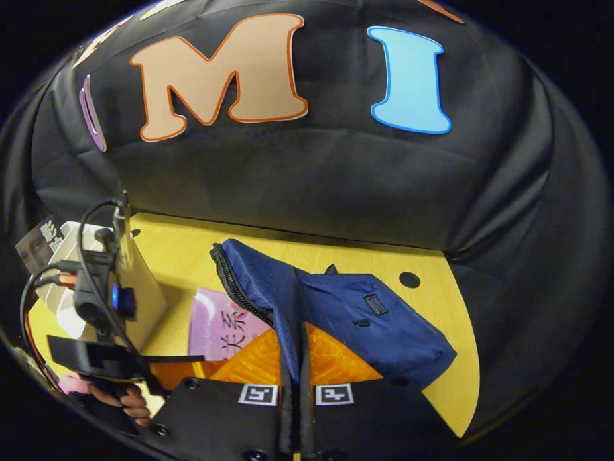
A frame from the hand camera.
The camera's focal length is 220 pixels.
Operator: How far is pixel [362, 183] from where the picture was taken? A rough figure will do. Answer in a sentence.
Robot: Pixel [362, 183] lies at roughly 43 centimeters from the camera.
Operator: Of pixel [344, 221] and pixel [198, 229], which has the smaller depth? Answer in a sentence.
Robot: In this photo, of pixel [344, 221] and pixel [198, 229], the one closer to the camera is pixel [344, 221].
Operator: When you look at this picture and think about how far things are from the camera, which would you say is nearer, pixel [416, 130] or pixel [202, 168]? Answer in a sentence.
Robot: Between pixel [416, 130] and pixel [202, 168], the one closer to the camera is pixel [416, 130].
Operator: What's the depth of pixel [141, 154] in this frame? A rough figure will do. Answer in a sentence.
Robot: By my estimate, pixel [141, 154] is 44 centimeters from the camera.
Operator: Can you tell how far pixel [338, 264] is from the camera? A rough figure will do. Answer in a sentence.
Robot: Looking through the camera, pixel [338, 264] is about 52 centimeters away.
